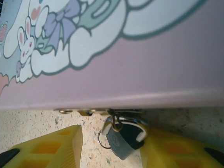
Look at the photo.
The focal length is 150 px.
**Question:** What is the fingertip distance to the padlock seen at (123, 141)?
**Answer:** 13 millimetres.

